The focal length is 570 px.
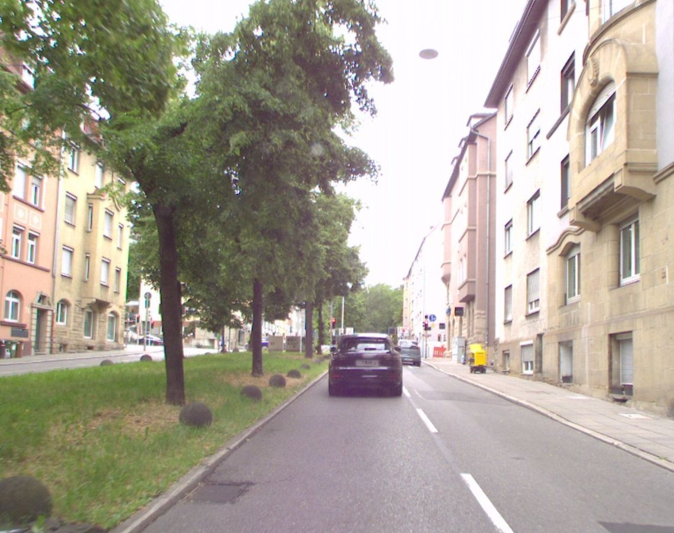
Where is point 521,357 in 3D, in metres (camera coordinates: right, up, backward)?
(7.85, -3.84, -23.73)

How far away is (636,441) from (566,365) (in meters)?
10.4

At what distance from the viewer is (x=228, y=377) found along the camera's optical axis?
16.8 meters

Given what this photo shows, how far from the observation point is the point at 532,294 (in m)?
23.1

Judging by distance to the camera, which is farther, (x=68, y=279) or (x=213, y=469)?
(x=68, y=279)

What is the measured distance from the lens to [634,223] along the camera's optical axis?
14.8 m

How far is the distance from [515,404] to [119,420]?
1038 cm

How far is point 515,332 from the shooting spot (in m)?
25.2

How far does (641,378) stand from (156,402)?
10.8m

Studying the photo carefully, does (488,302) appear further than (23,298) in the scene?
Yes

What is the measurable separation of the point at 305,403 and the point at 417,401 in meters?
2.71

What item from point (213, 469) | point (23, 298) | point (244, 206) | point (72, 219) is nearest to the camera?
point (213, 469)

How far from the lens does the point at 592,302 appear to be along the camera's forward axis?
54.3 feet

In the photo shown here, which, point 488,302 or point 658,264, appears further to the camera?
point 488,302

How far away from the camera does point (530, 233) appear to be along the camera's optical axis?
2407cm

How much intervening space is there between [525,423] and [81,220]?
33980 millimetres

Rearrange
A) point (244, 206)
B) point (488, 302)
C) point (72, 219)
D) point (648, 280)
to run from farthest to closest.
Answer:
point (72, 219) > point (488, 302) > point (648, 280) > point (244, 206)

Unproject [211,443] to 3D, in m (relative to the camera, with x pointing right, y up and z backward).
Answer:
(-1.65, -2.34, -7.50)

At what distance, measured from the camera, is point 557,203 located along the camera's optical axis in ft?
67.1

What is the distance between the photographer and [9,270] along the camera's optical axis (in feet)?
98.9

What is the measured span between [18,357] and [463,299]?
25.9 meters

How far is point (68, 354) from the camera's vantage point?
33.9 meters

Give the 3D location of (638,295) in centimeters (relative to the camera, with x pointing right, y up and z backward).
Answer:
(740, -72, -1375)
